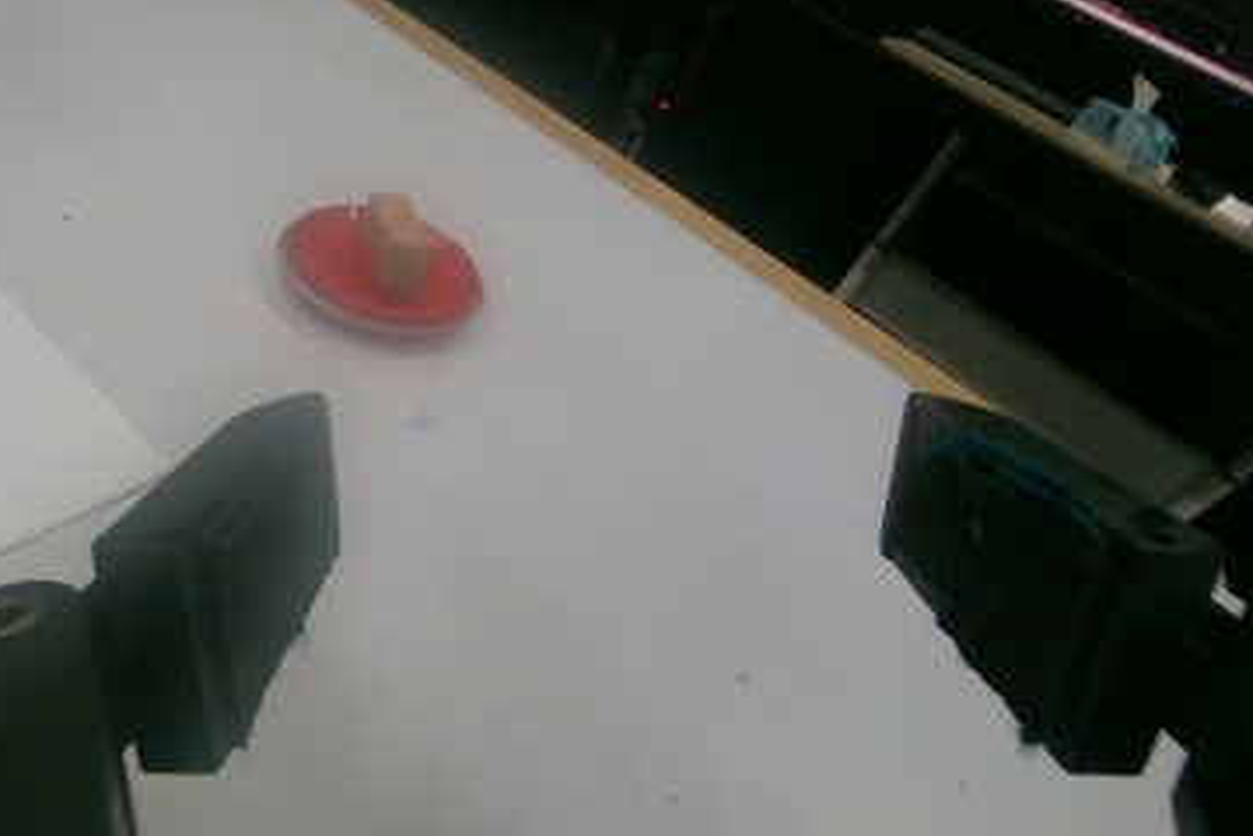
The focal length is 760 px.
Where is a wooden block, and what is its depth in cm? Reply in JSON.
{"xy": [397, 239], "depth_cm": 26.7}
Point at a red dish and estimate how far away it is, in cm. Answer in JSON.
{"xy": [323, 257], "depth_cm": 28.5}
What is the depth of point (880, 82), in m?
1.066
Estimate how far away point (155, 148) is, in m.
0.322
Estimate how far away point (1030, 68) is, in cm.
136.0
